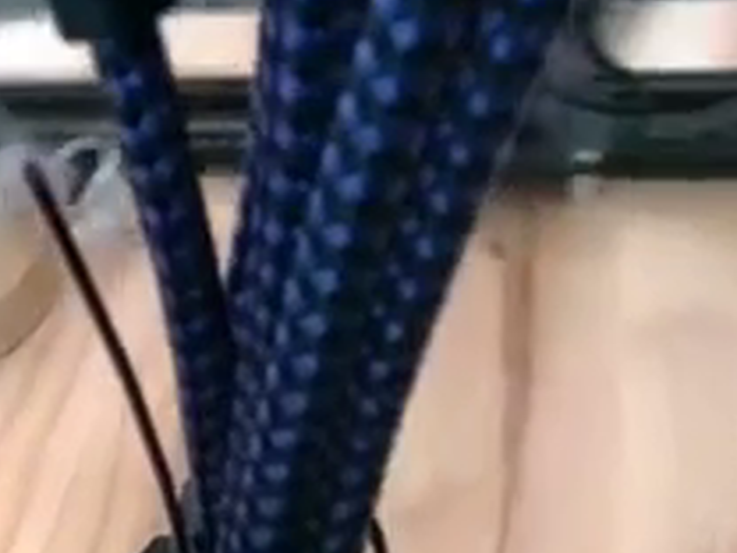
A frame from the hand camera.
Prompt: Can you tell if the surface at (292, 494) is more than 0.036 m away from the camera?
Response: yes

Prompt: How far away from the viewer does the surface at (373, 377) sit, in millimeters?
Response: That's 69 mm.

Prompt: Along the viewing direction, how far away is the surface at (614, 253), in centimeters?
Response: Somewhere near 60.0 cm.

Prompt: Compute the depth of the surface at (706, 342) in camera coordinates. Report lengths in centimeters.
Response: The camera is 55.1 cm from the surface at (706, 342).

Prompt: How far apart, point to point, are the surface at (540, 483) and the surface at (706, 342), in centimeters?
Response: It comes to 11.4 cm.

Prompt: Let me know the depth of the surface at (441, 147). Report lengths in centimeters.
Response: Roughly 6.3 cm from the viewpoint.

